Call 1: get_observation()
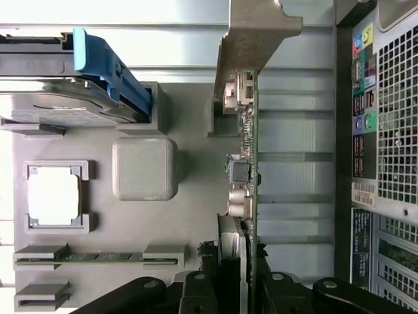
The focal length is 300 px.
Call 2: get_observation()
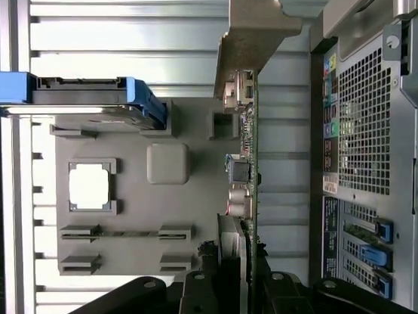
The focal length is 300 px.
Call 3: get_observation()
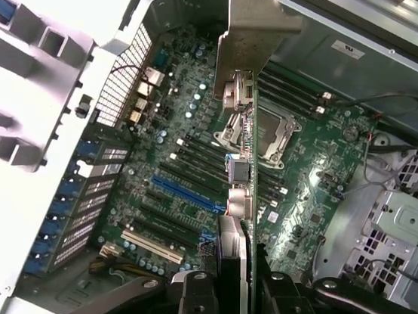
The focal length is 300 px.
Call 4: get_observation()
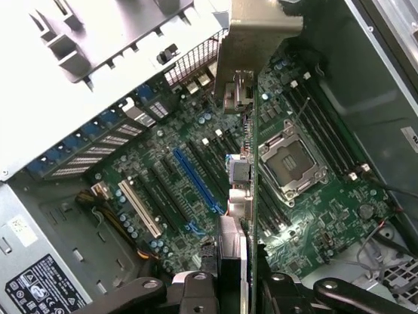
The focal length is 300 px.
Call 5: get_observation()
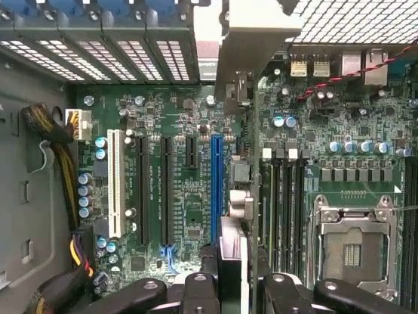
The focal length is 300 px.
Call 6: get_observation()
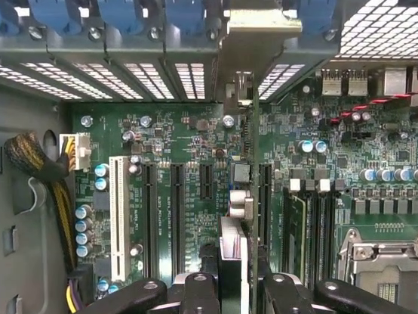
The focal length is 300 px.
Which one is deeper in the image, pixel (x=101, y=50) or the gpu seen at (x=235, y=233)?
gpu seen at (x=235, y=233)
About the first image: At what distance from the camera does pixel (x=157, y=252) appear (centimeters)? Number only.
25.2
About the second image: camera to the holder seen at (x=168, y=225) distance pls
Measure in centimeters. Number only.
34.2
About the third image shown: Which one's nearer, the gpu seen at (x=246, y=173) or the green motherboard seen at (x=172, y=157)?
gpu
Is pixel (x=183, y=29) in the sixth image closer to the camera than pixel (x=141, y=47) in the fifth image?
Yes.
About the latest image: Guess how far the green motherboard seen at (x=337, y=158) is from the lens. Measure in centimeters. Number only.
21.1
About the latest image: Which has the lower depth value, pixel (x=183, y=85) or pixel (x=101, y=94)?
pixel (x=183, y=85)
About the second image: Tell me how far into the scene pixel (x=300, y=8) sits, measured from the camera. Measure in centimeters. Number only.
34.8
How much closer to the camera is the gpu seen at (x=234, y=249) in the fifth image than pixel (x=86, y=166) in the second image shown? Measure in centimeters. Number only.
20.4
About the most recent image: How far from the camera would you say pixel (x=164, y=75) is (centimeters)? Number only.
13.9
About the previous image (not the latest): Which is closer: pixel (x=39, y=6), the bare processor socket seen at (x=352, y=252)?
pixel (x=39, y=6)
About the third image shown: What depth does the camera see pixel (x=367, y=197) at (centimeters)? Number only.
40.4
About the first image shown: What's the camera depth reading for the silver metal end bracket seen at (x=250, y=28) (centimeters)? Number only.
10.2
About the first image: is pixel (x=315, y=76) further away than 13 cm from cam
Yes.
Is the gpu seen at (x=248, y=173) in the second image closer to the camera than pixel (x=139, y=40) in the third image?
Yes.
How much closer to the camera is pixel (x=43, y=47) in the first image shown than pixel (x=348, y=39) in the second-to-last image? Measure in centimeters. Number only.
7.3
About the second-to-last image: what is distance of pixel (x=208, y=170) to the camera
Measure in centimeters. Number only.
24.5
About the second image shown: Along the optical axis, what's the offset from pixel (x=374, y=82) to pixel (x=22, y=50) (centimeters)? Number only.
12.6
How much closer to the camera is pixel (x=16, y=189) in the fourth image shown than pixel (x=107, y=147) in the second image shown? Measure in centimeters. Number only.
8.9
